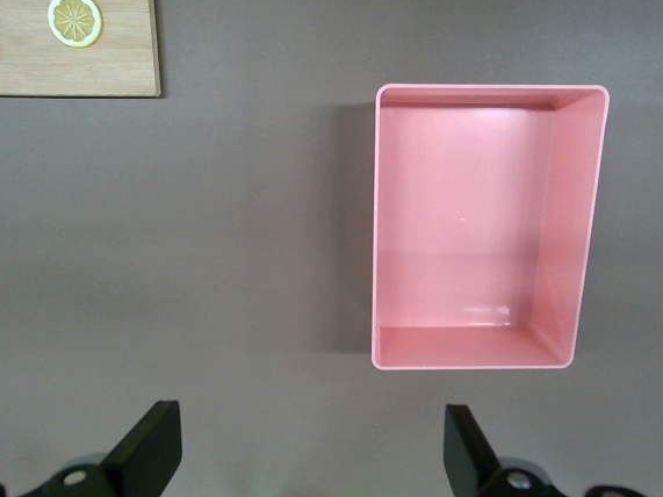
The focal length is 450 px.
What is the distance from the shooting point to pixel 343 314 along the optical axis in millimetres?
618

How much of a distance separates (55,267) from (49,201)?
0.090m

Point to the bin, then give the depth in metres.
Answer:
(489,89), 0.469 metres

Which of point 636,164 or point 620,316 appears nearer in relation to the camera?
point 636,164

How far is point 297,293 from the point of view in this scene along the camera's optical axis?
0.612 metres

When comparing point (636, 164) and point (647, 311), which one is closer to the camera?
point (636, 164)

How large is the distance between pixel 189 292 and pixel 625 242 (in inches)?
23.19

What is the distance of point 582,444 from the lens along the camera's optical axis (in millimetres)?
660

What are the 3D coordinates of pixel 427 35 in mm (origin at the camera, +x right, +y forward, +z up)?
(115, 528, 253)

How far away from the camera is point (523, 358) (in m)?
0.535

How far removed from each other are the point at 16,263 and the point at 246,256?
1.016 ft

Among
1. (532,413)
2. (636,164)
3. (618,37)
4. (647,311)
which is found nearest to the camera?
(618,37)

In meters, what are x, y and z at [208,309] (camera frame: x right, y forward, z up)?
(-0.168, 0.621, -0.084)

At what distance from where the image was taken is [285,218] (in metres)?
0.588

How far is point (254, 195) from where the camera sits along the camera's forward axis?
58.1 cm

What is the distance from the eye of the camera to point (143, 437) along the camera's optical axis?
0.409ft

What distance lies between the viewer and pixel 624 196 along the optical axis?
56.8cm

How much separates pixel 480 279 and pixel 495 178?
136 mm
